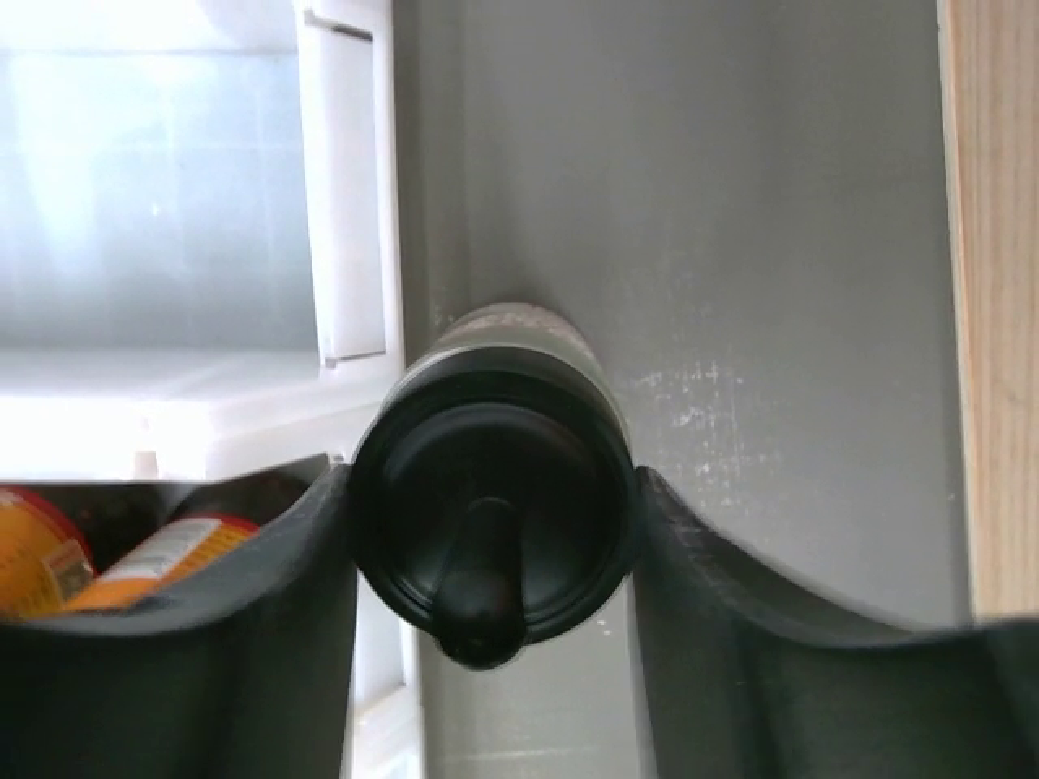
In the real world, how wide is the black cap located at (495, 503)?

approximately 6.1 centimetres

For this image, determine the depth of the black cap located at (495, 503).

approximately 12.3 centimetres

